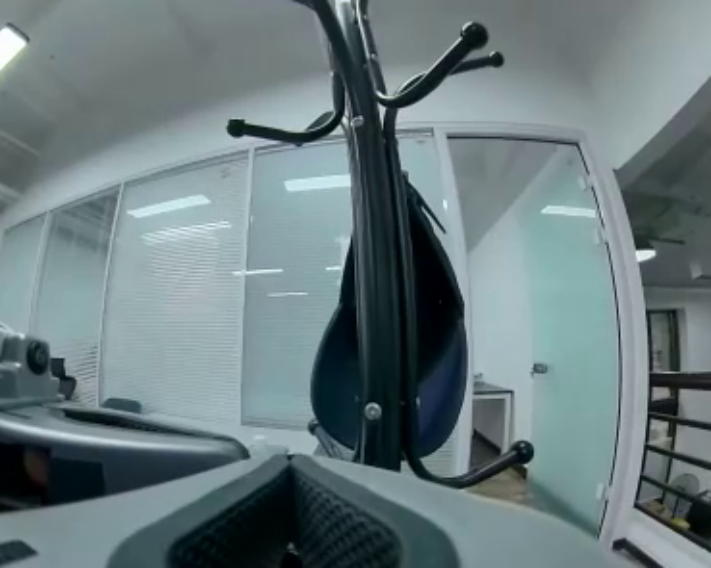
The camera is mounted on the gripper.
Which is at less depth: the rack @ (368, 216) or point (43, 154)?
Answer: the rack @ (368, 216)
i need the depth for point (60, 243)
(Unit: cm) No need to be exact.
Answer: roughly 182 cm
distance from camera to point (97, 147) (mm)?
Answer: roughly 1965 mm
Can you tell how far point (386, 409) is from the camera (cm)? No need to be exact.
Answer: roughly 20 cm
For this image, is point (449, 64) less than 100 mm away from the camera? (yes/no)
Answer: no
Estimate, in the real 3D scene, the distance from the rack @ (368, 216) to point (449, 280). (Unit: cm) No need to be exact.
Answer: roughly 10 cm
